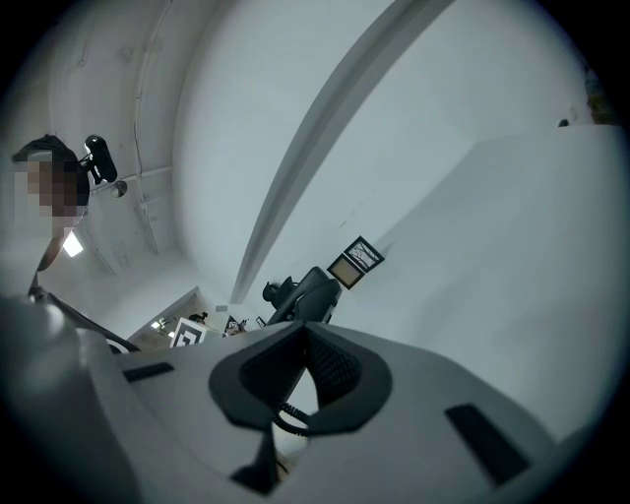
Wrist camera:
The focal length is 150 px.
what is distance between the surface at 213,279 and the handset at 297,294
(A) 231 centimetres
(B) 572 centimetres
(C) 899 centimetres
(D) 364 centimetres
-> A
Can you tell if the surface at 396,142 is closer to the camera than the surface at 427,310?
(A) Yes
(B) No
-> B
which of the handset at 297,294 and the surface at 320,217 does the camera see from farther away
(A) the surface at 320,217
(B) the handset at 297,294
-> A
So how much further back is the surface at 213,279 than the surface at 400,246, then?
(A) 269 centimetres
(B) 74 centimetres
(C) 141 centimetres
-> C
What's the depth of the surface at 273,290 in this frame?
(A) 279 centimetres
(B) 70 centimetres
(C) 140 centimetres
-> C
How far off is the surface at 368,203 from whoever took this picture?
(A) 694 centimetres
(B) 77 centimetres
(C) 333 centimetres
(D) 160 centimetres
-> B
